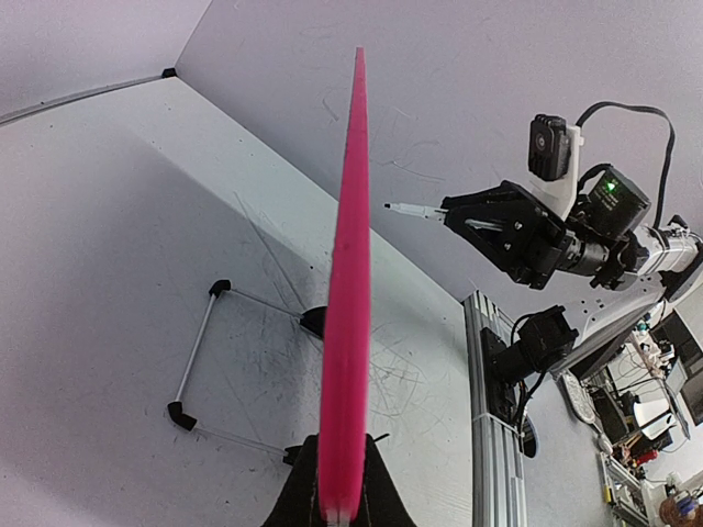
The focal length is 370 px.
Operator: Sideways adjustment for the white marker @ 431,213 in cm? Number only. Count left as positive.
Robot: -7
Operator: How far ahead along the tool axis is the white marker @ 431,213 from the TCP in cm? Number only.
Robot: 24
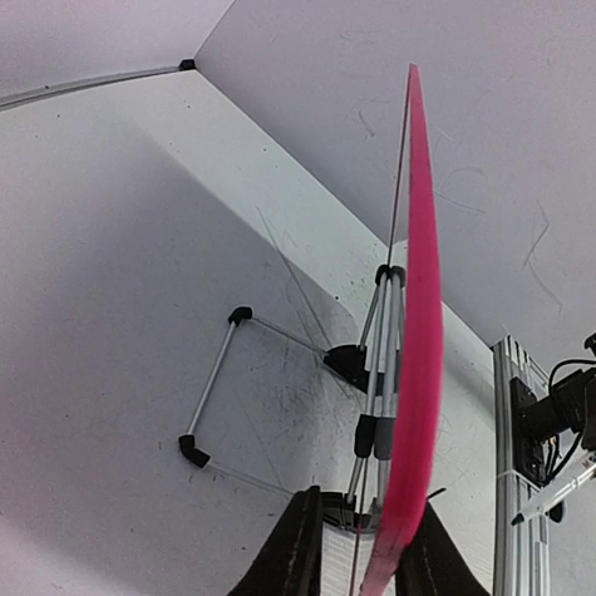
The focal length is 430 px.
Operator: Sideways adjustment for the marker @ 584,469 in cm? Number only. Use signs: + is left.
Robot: -9
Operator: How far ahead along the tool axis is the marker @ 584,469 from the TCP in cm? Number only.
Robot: 4
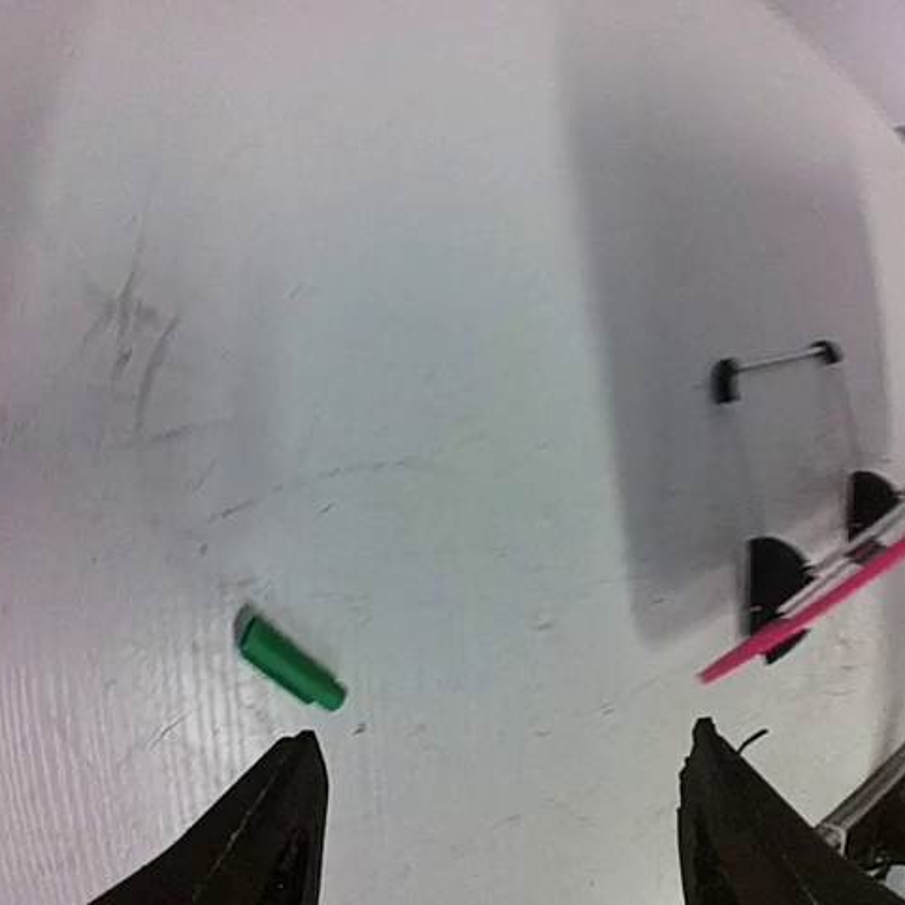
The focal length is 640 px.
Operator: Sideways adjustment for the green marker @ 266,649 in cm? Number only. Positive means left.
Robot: +8
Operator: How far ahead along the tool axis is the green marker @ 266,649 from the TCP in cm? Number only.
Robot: 8
